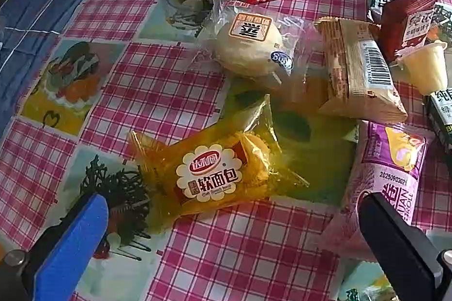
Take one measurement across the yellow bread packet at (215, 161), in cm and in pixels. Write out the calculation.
Physical size: about 9.5 cm
Edges: (144, 181), (278, 144)
Apparent size = sqrt((278 - 144)^2 + (181 - 144)^2) = 139 px
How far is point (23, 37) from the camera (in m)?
0.38
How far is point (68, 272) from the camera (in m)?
0.07
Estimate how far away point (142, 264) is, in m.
0.20
